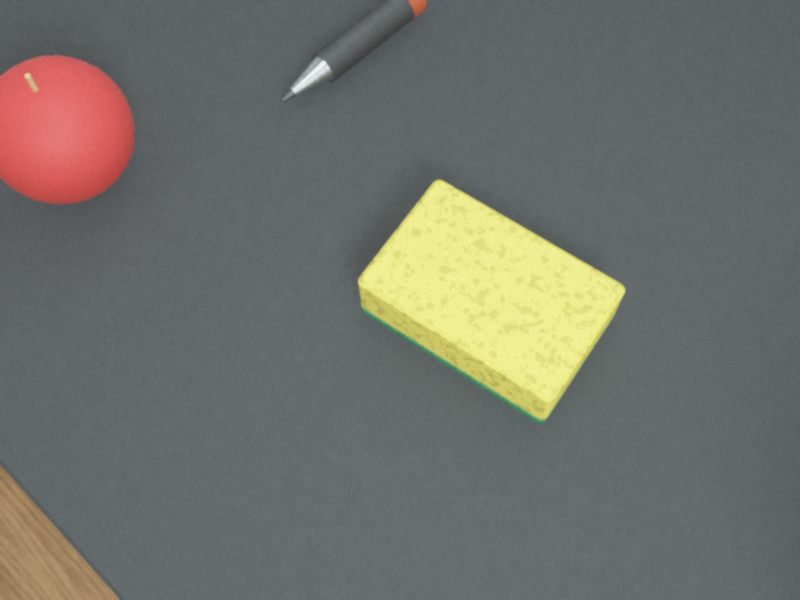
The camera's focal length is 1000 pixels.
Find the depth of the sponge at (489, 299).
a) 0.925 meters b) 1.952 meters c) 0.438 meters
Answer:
c)
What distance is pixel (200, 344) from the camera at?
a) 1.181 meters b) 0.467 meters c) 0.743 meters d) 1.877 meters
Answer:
b)
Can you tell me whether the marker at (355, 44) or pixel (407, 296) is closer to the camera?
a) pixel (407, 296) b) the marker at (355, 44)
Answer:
a)
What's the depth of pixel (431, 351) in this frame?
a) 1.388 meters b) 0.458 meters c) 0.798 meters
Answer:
b)
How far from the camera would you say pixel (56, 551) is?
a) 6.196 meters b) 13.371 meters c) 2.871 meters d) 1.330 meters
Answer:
d)
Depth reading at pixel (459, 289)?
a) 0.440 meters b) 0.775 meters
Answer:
a)
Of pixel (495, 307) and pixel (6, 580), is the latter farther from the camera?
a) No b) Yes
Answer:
b)
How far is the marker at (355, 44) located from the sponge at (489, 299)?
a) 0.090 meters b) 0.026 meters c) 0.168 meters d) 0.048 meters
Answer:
c)
